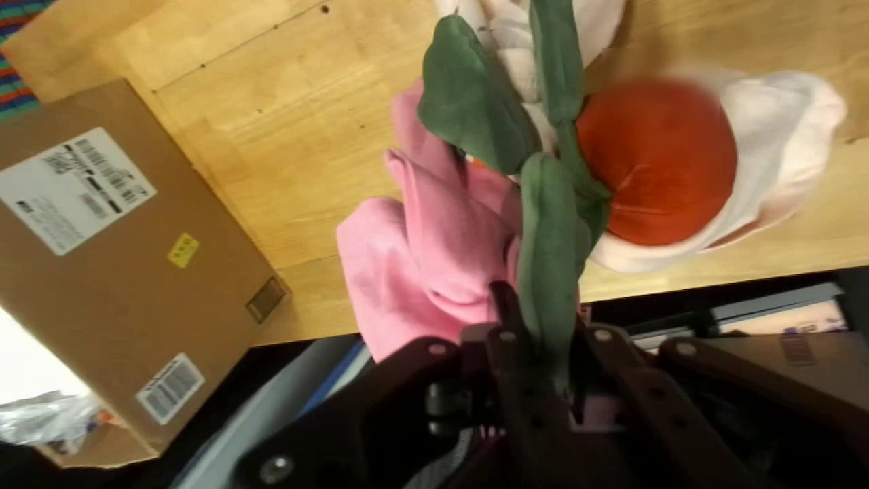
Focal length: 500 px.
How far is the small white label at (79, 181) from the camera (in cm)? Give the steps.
Real size ~ 14.9 cm
Edge pixels: (21, 220), (123, 153)
Apparent size = sqrt((123 - 21)**2 + (220 - 153)**2) = 122 px
Distance = focal length * real size / apparent size = 500 * 14.9 / 122 = 61.1 cm
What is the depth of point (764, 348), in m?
0.967
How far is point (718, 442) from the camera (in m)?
0.083
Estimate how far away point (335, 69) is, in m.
0.585
